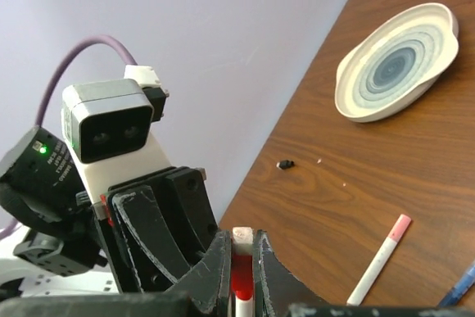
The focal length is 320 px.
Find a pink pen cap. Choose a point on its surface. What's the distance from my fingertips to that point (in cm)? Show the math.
Where the fingertips would meet: pixel (242, 240), depth ~ 14.9 cm
Pink pen cap: pixel (401, 224), depth ~ 35.3 cm
Forward = object depth - fingertip depth = 35.3 - 14.9 = 20.4 cm
Right of the fingertips ~ 17.3 cm
Down from the fingertips ~ 0.8 cm
Distance = sqrt(forward**2 + right**2 + down**2) = sqrt(20.4**2 + 17.3**2 + 0.8**2) = 26.8 cm
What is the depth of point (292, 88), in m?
0.75
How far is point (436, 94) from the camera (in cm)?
40.0
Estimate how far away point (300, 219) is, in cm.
51.5
